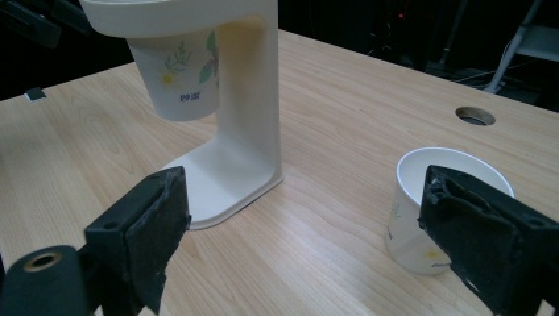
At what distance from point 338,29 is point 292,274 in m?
1.64

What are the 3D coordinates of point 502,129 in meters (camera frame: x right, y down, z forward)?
(0.293, -0.037, 0.372)

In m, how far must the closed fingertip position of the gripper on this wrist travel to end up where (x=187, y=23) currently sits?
0.11

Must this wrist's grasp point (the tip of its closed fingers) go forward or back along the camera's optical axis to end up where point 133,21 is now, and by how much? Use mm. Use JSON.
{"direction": "forward", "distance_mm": 42}

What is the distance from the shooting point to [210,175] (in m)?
0.30

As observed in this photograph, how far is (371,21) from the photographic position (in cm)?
155.4

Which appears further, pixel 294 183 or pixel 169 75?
pixel 294 183

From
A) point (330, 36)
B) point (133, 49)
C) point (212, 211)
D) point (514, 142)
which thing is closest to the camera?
point (133, 49)

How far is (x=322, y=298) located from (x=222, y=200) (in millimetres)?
125

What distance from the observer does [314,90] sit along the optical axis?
463mm

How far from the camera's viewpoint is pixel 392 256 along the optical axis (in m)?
0.24

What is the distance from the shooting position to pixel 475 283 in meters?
0.07

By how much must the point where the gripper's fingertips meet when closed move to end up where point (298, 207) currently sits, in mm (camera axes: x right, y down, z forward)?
(10, 42, 169)

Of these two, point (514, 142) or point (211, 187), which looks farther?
point (514, 142)

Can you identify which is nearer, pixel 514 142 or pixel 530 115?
pixel 514 142

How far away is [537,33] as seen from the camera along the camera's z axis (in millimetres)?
1509

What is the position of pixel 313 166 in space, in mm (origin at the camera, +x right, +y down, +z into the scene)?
(39, 10, 326)

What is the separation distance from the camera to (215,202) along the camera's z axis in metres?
0.28

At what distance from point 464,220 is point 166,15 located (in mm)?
165

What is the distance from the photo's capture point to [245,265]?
9.31 inches

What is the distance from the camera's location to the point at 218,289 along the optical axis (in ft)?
0.73

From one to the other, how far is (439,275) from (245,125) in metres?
0.21

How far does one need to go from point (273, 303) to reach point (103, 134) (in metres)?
0.32

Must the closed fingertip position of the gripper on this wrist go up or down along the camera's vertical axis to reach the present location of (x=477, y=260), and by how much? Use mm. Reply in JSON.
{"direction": "down", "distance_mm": 19}

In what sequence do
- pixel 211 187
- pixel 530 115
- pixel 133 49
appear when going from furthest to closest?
pixel 530 115
pixel 211 187
pixel 133 49

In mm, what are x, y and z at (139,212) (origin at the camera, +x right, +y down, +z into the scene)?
(-32, 13, 66)

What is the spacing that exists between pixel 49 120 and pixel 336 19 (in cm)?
151.6
